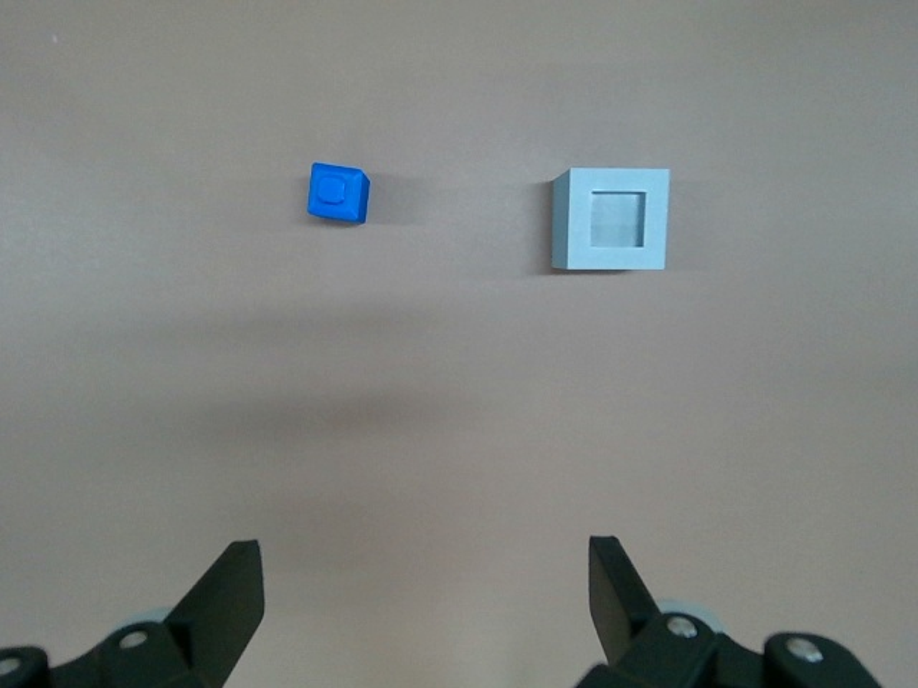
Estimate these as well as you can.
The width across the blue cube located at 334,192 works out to 5 cm.
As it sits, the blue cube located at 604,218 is 8 cm tall.
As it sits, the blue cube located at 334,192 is 7 cm tall.
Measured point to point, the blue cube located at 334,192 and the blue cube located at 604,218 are 24 cm apart.
